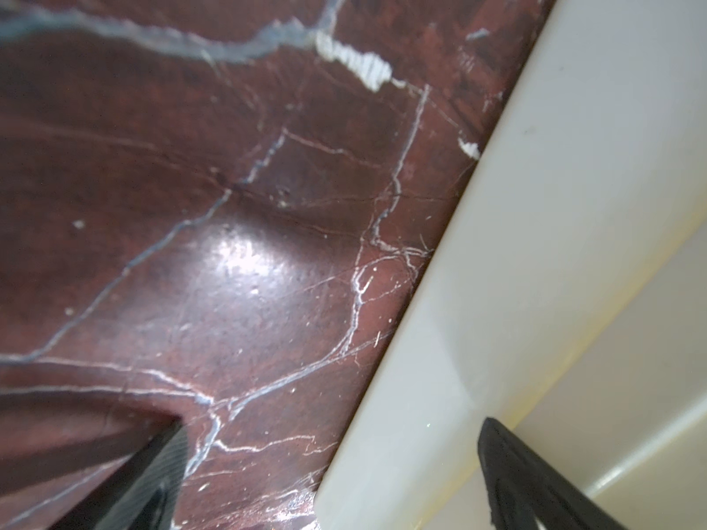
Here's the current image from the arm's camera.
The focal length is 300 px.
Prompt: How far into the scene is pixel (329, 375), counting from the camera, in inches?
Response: 5.0 in

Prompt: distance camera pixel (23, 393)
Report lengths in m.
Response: 0.059 m

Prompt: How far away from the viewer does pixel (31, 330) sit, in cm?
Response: 5.4 cm

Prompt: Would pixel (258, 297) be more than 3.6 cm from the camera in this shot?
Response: yes

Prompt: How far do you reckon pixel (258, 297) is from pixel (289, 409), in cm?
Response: 6.3 cm

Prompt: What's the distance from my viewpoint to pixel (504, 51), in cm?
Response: 8.8 cm

